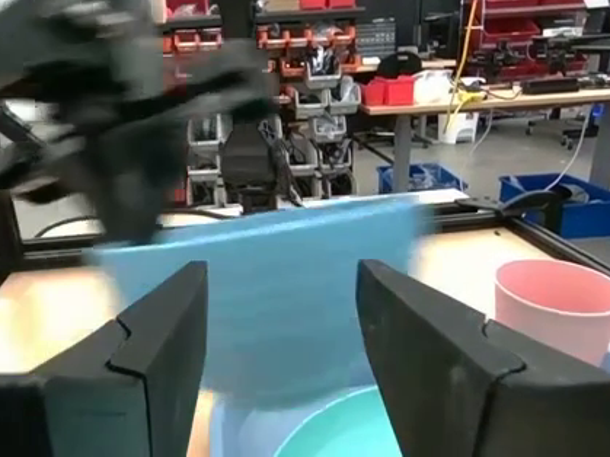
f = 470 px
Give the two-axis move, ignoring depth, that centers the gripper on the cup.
22.8 centimeters to the right; 13.4 centimeters down

